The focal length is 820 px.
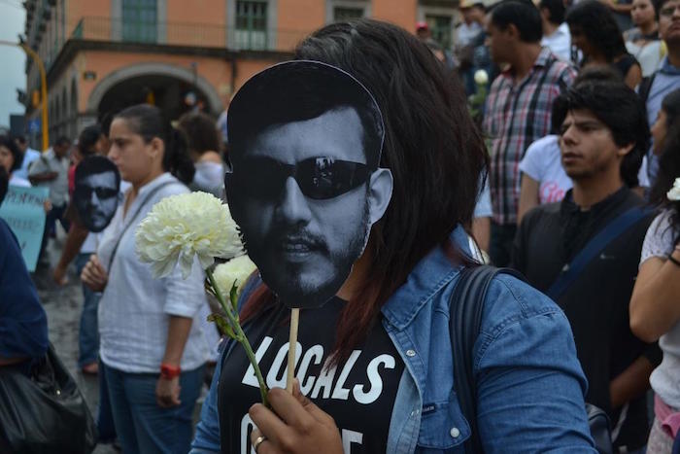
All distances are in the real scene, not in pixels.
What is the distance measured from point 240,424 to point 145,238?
36 cm

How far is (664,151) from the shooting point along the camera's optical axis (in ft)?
7.79

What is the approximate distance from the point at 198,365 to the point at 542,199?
174 cm

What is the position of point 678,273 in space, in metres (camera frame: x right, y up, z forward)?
(0.86, -0.12, 2.09)

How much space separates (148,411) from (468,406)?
212cm

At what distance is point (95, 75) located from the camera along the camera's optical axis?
2898 centimetres

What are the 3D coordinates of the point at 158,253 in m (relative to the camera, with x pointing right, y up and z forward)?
(-0.27, -0.04, 1.21)

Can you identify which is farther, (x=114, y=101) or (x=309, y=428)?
(x=114, y=101)

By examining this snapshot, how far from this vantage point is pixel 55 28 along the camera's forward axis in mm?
36656

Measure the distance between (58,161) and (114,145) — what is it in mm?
9267

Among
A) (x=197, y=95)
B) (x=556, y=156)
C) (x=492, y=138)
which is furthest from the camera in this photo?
(x=197, y=95)

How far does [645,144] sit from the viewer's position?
2.92 metres

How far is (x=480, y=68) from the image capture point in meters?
7.66

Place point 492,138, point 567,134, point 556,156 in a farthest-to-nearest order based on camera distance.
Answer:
point 492,138 → point 556,156 → point 567,134

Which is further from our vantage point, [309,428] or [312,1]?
[312,1]

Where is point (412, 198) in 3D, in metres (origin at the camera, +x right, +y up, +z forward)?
(0.11, 0.04, 1.27)

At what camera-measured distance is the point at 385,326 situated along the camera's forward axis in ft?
4.15

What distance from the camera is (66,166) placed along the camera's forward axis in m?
12.4

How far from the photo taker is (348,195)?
3.83 feet

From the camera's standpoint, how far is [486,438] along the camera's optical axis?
3.85ft

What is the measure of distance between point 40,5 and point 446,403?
52.7 meters

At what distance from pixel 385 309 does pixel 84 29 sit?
3013 cm

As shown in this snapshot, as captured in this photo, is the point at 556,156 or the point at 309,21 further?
the point at 309,21
